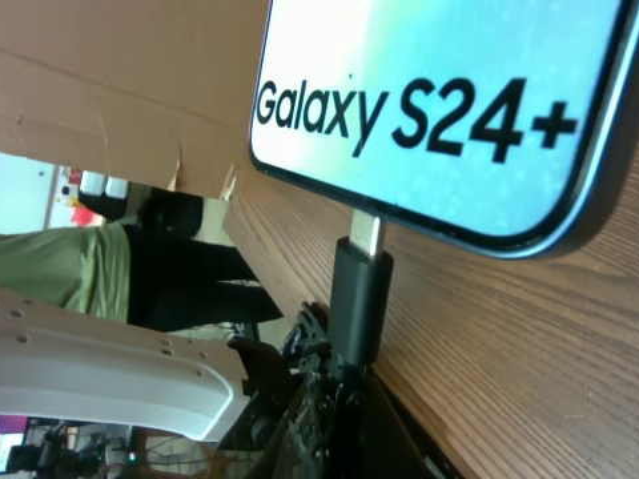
**Question:** For this image, is the camera closer to point x=280, y=129 or not, when compared with point x=442, y=293? True or false?
**Answer:** true

**Question:** Let me know the depth of the charger at pixel x=360, y=288. (in cm)
**Answer:** 8.5 cm

**Question:** depth from camera for point x=268, y=155
(in cm)
**Answer:** 9.1 cm

**Question:** Looking at this photo, what's the depth of point x=165, y=365? (in cm)
**Answer:** 30.3 cm

**Question:** How big is the depth gap between point x=463, y=421 and point x=429, y=140? (in cm)
**Answer:** 28.7 cm

**Question:** In three-dimensional space, how far apart are the charger at pixel x=360, y=288 and point x=429, y=140? (in cm)
**Answer:** 3.5 cm

**Question:** Give the 3D distance separating point x=280, y=129 and point x=268, y=155. (in cm)
**Answer:** 0.6 cm

**Question:** How far into the scene is point x=49, y=325, counting from the camera? (in cm)
**Answer:** 26.8 cm

